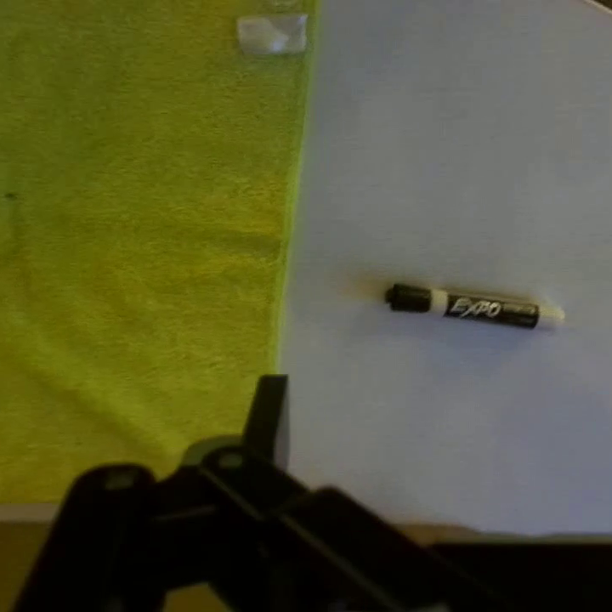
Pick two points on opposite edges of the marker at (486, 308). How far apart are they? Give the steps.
True size ≈ 12.9 cm
Edge pixels: (385, 295), (564, 319)
Size in the image = √((564 - 385)² + (319 - 295)²) = 181 px
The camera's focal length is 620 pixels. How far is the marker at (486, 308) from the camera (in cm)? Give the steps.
Depth = focal length · true size / size in the image = 620 · 12.9 / 181 = 44.2 cm
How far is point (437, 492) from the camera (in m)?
0.483
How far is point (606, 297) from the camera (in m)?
0.431
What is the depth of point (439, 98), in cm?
36.5
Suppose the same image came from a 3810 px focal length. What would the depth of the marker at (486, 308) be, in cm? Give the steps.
Depth = focal length · true size / size in the image = 3810 · 12.9 / 181 = 271.5 cm
